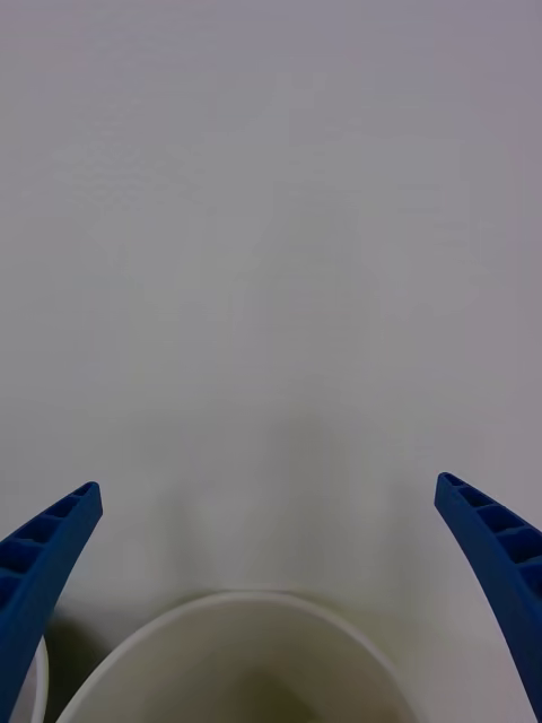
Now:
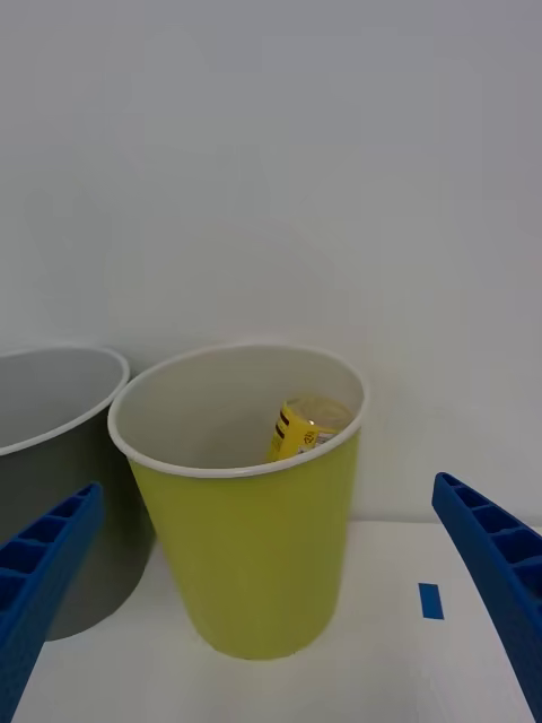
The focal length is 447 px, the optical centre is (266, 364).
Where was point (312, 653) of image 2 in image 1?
out of view
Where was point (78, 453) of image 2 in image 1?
out of view
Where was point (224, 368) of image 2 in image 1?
[208, 637]
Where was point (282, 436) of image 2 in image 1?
out of view
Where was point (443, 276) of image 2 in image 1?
out of view
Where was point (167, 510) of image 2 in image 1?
out of view
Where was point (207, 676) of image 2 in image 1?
out of view
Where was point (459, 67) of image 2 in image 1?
out of view
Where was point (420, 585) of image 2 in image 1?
out of view
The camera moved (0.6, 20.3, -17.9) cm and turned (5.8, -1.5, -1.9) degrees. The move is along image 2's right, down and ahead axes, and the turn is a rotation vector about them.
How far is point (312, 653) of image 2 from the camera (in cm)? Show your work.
In image 1: out of view, so can't triangulate
Estimated depth ≈ 38.7 cm
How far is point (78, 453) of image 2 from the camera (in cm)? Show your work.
In image 1: out of view, so can't triangulate
Estimated depth ≈ 34.8 cm
